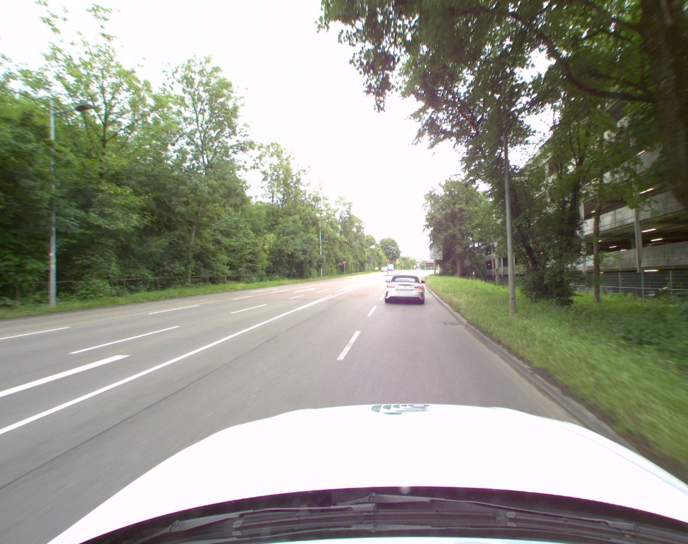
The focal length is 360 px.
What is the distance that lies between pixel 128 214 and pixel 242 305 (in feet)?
23.3

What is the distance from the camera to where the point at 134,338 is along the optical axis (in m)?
9.04

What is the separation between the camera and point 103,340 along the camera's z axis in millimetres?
8889

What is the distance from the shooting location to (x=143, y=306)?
1714 centimetres

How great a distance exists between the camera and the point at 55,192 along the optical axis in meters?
15.6

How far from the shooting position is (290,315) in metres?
12.5

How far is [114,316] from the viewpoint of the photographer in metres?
13.7

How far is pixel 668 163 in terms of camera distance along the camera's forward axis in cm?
553

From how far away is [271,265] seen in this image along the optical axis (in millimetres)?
38765

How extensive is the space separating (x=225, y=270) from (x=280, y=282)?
8.75m

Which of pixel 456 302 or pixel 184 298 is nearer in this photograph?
pixel 456 302

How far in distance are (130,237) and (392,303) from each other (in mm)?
13485

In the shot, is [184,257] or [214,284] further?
[214,284]

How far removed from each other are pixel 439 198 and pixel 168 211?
109ft

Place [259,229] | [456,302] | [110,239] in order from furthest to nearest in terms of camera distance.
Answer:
1. [259,229]
2. [110,239]
3. [456,302]

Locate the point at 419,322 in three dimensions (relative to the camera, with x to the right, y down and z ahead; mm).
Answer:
(2317, 1496, 10704)

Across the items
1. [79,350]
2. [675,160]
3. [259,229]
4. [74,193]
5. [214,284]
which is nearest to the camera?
[675,160]

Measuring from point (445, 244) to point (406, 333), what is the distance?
1573 inches

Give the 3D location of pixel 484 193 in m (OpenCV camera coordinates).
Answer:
(6.05, -3.32, 14.64)

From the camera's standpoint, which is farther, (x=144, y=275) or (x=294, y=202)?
(x=294, y=202)

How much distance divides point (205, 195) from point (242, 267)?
1208cm

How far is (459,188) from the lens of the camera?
13.5 meters

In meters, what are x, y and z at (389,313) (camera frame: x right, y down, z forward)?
(1.71, 1.47, 12.90)
